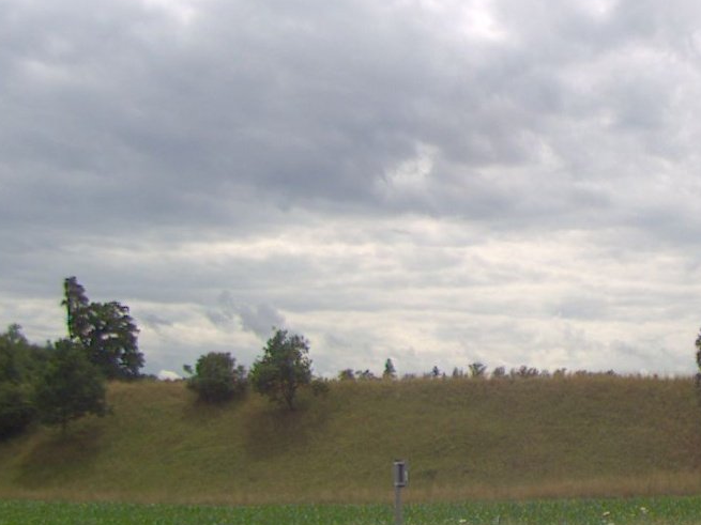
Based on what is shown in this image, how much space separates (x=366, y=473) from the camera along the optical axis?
77.6 metres

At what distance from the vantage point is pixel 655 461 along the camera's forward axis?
72890 millimetres

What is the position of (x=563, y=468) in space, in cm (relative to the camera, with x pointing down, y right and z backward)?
(1400, 1507, -7305)

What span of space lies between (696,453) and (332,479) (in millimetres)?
26891

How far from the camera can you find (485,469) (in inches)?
2965

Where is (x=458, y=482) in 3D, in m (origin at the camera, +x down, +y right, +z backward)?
(14.70, 7.45, -72.73)

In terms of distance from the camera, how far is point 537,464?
7464 centimetres

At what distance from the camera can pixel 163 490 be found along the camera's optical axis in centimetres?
8034

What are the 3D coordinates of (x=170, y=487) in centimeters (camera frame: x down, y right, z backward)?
(1647, -1341, -8236)

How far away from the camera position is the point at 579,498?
56.0 meters

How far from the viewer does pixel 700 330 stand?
2972 inches

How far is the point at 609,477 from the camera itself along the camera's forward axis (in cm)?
6876

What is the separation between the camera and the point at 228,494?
253 feet
